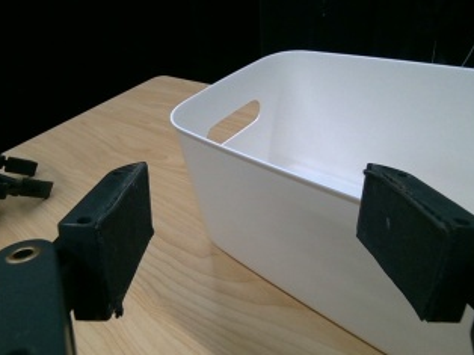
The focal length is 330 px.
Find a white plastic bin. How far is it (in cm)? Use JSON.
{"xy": [444, 123], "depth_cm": 28.2}
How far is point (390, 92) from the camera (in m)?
0.302
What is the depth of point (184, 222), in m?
0.377
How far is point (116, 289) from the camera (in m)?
0.076
